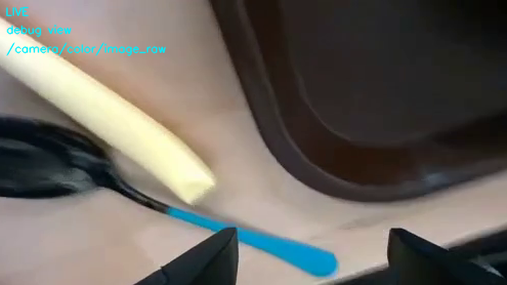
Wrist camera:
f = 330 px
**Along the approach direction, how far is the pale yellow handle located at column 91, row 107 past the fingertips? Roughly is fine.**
Approximately 33 mm

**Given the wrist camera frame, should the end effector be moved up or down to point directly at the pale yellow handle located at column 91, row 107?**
Up

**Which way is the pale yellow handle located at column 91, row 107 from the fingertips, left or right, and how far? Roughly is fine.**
86 mm left

